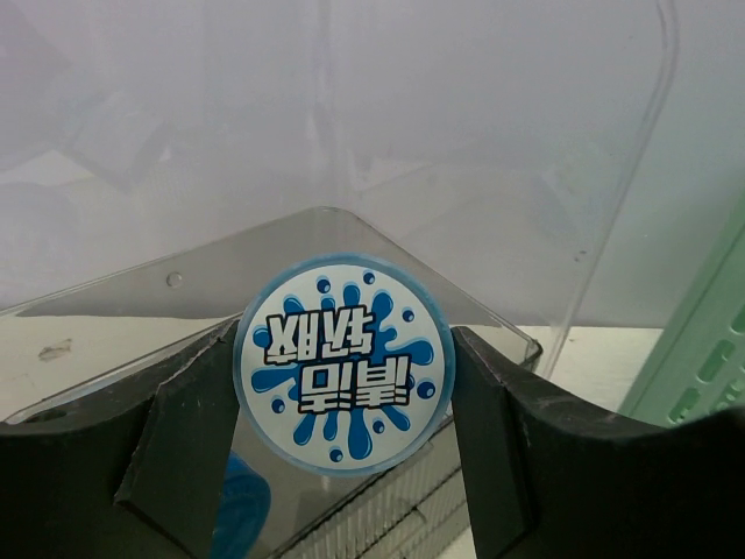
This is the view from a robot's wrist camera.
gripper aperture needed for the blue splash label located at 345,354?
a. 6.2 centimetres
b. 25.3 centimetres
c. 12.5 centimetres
a.

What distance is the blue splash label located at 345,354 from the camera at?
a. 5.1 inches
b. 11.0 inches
a.

